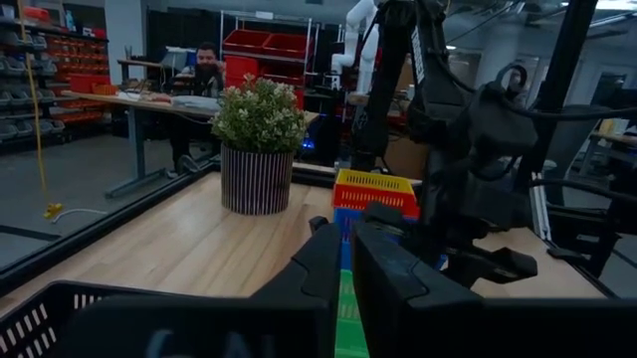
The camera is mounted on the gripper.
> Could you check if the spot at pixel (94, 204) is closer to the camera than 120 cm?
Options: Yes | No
No
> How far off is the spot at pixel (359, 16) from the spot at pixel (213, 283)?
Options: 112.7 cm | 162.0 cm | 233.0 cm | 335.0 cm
233.0 cm
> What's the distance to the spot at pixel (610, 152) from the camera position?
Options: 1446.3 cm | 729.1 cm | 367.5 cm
367.5 cm
